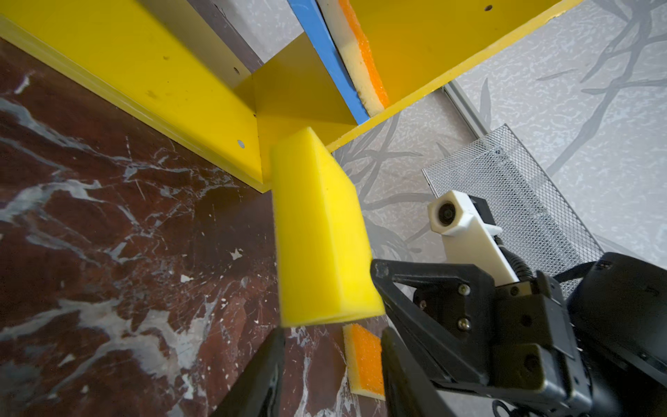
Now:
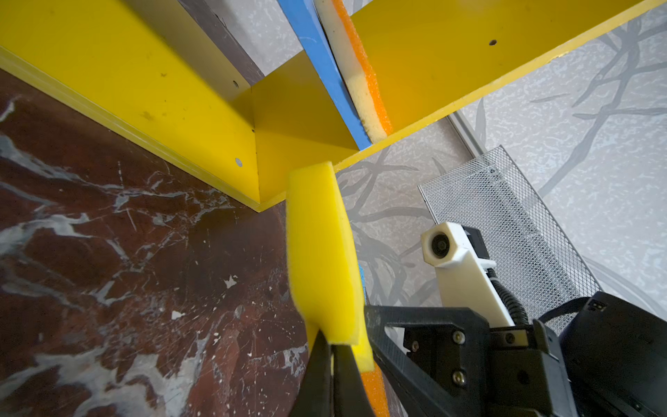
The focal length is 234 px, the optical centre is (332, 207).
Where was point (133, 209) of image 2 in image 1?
[141, 180]
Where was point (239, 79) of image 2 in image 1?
[240, 67]
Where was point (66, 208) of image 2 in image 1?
[79, 174]
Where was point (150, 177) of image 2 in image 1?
[157, 153]
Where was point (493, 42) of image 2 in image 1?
[489, 7]
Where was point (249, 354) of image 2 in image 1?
[256, 322]
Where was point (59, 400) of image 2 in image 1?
[81, 340]
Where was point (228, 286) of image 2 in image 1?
[234, 257]
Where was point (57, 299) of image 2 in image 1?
[76, 253]
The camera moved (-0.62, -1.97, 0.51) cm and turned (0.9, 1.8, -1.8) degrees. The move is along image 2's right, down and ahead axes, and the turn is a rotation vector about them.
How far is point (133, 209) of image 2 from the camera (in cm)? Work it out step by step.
Same point in image 1: (141, 180)
Lens distortion: small
Corrected for the turn = (141, 180) rotated by (-0.9, -1.8, 1.8) degrees = (130, 177)
Shift in y = 177 - 209 = -32 px
Pixels from centre = 177 - 207 = -30 px
Depth = (focal length * move down - pixels from centre * move ahead) / shift = (234 * (-1.97) - (-30) * 0.51) / (-32) = (-460.98 - (-15.3)) / (-32) = -445.68 / (-32) = 13.9 cm
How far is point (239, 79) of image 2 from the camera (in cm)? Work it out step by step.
Same point in image 1: (240, 67)
Lens distortion: small, but non-square pixels can throw off triangulation
Depth: about 32.9 cm
